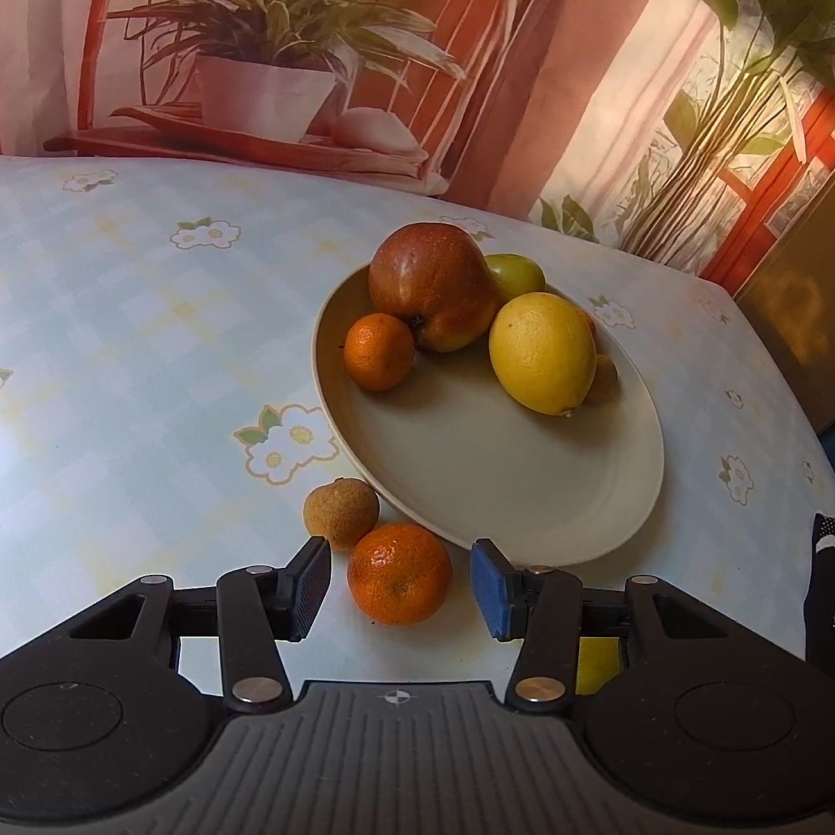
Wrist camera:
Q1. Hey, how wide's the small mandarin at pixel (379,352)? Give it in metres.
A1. I'd put it at 0.033 metres.

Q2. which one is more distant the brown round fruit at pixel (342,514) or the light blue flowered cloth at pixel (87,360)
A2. The light blue flowered cloth is further away.

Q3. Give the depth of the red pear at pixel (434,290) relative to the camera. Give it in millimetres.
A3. The red pear at pixel (434,290) sits about 218 millimetres away.

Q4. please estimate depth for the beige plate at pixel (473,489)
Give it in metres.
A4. Somewhere near 0.217 metres.

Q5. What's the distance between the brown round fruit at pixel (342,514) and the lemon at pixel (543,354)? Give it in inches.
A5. They're about 4.8 inches apart.

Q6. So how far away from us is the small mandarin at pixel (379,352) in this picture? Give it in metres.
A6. It's 0.210 metres away.

